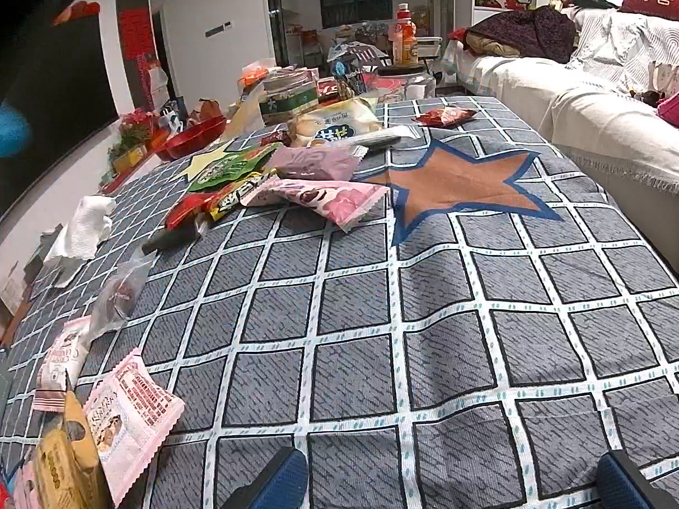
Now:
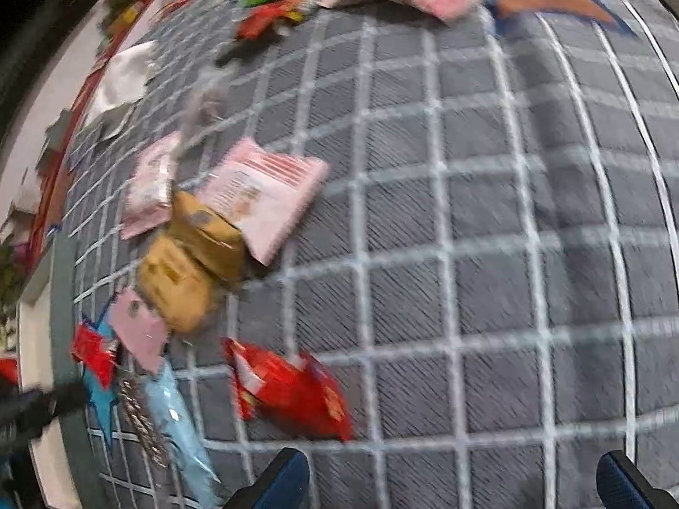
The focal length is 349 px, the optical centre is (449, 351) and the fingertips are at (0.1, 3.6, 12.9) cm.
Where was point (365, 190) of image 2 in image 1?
[221, 450]
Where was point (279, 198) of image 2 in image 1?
[135, 436]
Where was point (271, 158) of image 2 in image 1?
[141, 384]
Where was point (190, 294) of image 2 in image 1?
[65, 507]
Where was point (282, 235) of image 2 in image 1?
[134, 482]
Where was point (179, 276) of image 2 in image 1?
[60, 481]
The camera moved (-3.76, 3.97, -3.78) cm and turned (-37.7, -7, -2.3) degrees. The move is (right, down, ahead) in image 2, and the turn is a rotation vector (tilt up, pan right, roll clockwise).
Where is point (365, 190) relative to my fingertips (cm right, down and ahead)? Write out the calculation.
Match in image 1: (221, 450)
Lens distortion: too large to triangulate
Estimated depth ≈ 17.5 cm
Right of the camera ≈ -4.7 cm
Down from the camera ≈ -9.0 cm
From the fingertips = (right, down, depth) − fingertips = (-4.7, -9.0, 17.5) − (0.1, 3.6, 12.9) = (-4.8, -12.6, 4.6) cm
If I closed now, would that point be between the fingertips? no
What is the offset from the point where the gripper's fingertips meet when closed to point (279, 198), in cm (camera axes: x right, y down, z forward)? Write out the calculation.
Match in image 1: (135, 436)
Lens distortion: too large to triangulate
Estimated depth ≈ 16.7 cm
Right of the camera ≈ -9.7 cm
Down from the camera ≈ -8.8 cm
From the fingertips = (right, down, depth) − fingertips = (-9.7, -8.8, 16.7) − (0.1, 3.6, 12.9) = (-9.8, -12.4, 3.8) cm
If I closed now, would that point be between the fingertips? no
